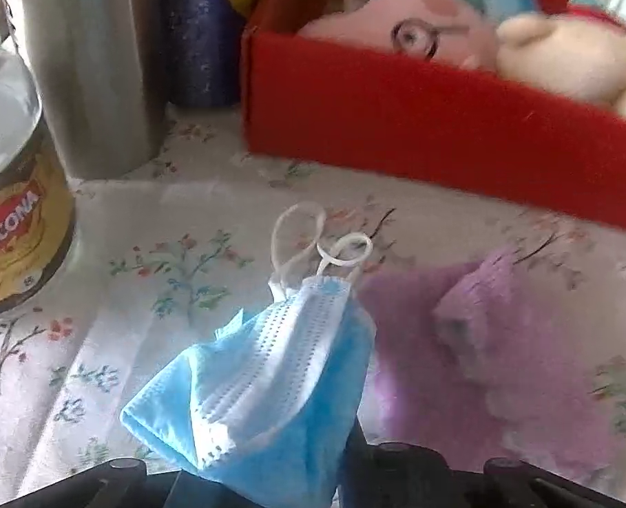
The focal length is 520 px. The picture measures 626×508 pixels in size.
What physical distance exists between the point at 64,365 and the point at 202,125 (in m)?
0.134

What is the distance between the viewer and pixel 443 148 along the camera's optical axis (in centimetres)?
22.1

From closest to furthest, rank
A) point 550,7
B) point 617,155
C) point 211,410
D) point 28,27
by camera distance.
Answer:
1. point 211,410
2. point 28,27
3. point 617,155
4. point 550,7

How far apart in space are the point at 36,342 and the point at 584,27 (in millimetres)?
259

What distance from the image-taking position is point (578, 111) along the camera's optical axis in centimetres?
18.9

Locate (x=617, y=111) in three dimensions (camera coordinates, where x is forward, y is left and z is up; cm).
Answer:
(19.6, -13.5, 6.7)

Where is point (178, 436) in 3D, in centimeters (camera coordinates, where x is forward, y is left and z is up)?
(9.2, 2.6, -3.5)

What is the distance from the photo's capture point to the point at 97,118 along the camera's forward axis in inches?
7.89

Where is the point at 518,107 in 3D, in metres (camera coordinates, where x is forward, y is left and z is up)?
(0.195, -0.084, 0.062)

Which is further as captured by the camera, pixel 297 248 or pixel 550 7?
pixel 550 7

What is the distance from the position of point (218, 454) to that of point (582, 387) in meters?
0.152

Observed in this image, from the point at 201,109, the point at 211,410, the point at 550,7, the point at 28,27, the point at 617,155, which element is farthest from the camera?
the point at 550,7

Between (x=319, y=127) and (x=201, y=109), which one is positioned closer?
(x=319, y=127)

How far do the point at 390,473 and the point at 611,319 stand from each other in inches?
6.85

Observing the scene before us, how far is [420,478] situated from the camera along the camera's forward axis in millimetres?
85

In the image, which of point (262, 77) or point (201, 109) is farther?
point (201, 109)

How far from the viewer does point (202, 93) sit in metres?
0.241

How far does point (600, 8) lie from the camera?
211 millimetres

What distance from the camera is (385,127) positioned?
8.55 inches

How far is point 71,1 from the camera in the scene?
0.502 ft

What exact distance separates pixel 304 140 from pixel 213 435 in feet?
0.547

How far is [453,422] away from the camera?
0.563 ft

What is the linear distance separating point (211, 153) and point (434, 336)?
0.133 metres
